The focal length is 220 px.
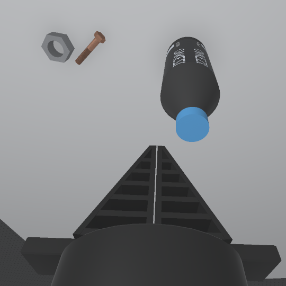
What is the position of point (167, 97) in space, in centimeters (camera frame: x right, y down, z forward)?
(2.6, -4.8, 23.1)

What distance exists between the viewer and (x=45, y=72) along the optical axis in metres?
0.407

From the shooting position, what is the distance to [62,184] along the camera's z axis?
592 millimetres

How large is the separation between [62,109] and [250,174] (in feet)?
1.402

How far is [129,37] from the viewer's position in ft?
1.151

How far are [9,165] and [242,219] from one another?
62.0 centimetres

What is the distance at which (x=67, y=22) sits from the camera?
35.1cm

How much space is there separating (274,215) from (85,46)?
60.2 cm

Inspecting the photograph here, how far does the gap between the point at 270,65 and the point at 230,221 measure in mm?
433

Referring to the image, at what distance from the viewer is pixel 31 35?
37.1cm

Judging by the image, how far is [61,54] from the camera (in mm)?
379

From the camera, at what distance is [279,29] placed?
1.024 feet

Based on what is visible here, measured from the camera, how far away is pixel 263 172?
48.2 cm

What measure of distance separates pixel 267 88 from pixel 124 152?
310 millimetres

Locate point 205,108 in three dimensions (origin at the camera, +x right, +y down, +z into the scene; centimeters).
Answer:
(6.0, -3.3, 20.9)

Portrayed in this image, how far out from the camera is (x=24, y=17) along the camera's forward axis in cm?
35.7

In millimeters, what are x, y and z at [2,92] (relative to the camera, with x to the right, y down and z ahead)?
(-264, -96, 445)
